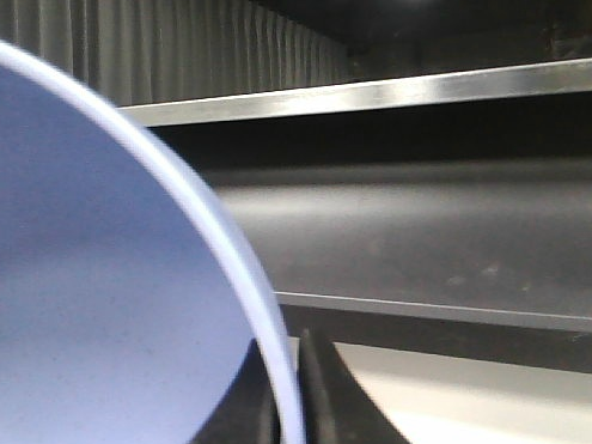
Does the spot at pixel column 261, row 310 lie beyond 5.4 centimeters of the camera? yes
